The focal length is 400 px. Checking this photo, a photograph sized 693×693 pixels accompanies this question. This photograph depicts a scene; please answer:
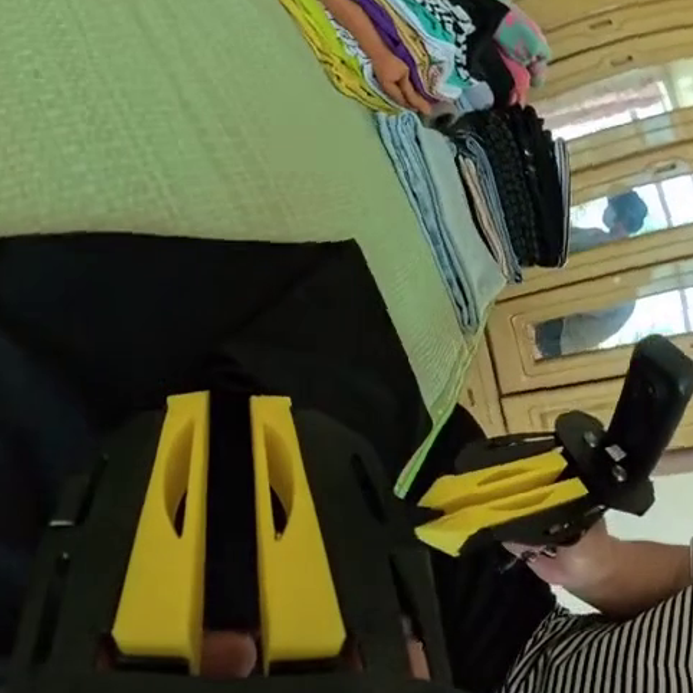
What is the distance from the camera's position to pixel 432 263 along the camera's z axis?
0.854 metres

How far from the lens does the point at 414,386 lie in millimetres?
551

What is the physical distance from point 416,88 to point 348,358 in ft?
2.367

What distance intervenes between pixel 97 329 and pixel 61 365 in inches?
1.42

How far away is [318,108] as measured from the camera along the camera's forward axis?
0.627 meters

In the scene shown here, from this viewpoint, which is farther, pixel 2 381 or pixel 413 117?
pixel 413 117

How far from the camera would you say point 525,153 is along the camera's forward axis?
120.8 cm

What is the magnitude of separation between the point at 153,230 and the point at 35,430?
0.186 m

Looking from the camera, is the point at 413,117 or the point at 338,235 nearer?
the point at 338,235

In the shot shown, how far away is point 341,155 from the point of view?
634mm

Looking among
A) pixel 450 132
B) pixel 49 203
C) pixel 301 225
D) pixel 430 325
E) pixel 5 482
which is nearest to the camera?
pixel 5 482

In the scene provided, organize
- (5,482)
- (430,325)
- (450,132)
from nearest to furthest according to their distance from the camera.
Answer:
(5,482), (430,325), (450,132)

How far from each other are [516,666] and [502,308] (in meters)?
1.724

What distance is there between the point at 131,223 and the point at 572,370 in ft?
6.896

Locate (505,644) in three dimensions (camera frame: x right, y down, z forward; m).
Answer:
(0.273, 0.422, 0.493)

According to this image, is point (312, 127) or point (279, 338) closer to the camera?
point (279, 338)

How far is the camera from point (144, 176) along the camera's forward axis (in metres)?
0.299

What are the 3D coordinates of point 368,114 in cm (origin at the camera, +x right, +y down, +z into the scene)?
(7.4, -50.6, 83.6)

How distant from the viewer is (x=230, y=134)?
41.3 centimetres

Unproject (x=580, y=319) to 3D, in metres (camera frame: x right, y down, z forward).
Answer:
(1.147, -0.161, 1.871)

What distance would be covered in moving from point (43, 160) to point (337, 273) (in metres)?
0.326

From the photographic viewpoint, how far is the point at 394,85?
76.9 centimetres

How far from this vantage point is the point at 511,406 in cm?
213.9
